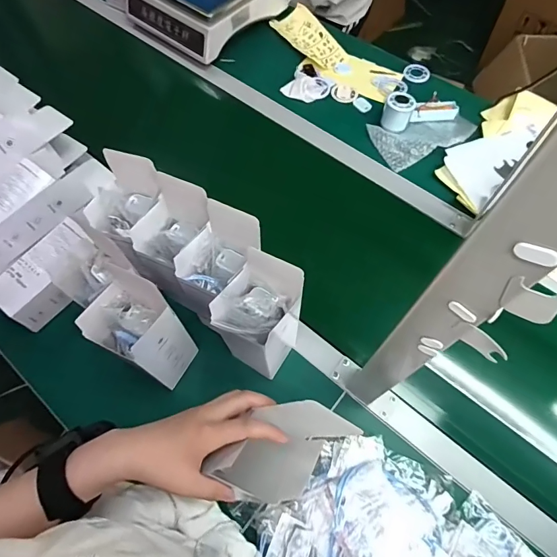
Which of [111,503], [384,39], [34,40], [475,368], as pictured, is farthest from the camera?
[384,39]

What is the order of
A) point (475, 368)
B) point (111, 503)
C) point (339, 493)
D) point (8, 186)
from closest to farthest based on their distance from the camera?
1. point (111, 503)
2. point (339, 493)
3. point (8, 186)
4. point (475, 368)

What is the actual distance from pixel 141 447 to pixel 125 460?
1.6 cm

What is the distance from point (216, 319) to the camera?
478mm

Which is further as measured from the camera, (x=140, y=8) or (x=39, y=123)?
(x=140, y=8)

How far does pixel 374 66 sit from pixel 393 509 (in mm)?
853

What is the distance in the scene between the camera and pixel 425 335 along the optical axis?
30.7 cm

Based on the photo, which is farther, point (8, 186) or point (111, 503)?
point (8, 186)

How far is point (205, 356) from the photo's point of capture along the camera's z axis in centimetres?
63.2

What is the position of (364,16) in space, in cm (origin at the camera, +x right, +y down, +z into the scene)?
(29.7, -90.9, 133.0)

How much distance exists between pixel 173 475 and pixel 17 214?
18.04 inches

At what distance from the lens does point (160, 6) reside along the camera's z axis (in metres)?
0.866

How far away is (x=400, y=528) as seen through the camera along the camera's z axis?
500 mm

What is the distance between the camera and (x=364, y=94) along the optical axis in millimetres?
846

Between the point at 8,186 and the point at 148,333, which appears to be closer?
the point at 148,333

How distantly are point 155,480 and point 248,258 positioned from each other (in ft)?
0.778

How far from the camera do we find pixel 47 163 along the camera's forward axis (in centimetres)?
66.0

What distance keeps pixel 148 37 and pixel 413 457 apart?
3.515 feet

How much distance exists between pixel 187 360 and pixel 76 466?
257mm

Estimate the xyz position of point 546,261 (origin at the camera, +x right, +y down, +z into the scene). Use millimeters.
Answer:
(118, -8, 177)

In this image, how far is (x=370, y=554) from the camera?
490mm

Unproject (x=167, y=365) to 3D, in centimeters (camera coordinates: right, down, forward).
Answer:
(-14.8, 11.4, 54.1)

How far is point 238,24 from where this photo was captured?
85.9 centimetres
